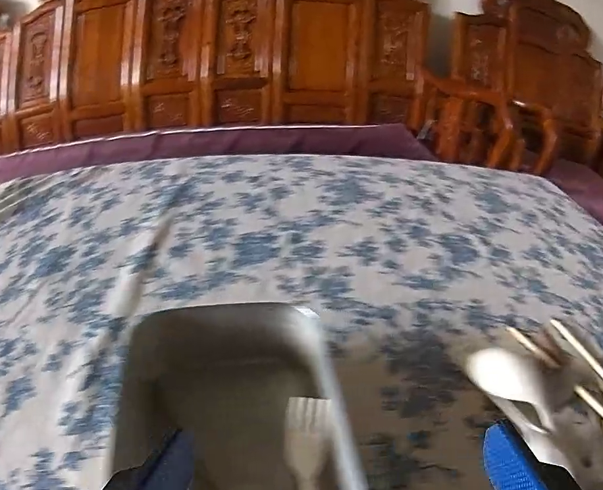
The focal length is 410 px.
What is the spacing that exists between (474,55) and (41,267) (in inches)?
55.27

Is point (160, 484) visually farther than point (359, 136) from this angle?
No

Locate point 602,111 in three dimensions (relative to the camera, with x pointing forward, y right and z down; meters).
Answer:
(1.302, 1.228, -0.636)

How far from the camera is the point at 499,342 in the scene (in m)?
0.32

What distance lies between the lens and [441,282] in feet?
1.26

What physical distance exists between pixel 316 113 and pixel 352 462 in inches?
47.43

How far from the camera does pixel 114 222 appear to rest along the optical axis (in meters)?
0.46

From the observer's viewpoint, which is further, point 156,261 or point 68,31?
point 68,31

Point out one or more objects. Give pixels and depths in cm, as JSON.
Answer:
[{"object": "white plastic fork", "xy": [307, 463], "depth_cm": 21.2}, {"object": "grey metal tray", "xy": [237, 462], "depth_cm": 21.6}, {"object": "white spoon", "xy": [499, 377], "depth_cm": 24.8}]

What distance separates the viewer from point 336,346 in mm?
306

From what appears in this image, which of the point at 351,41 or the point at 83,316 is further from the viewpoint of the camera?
the point at 351,41

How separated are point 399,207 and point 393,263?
137 mm

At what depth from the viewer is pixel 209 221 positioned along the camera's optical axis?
0.47 meters

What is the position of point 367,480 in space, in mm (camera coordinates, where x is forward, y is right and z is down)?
(209, 38, 139)

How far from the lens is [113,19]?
1070 mm

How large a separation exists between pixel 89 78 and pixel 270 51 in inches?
23.30

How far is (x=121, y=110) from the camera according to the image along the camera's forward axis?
3.850 feet

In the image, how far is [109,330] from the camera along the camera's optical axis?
12.09 inches
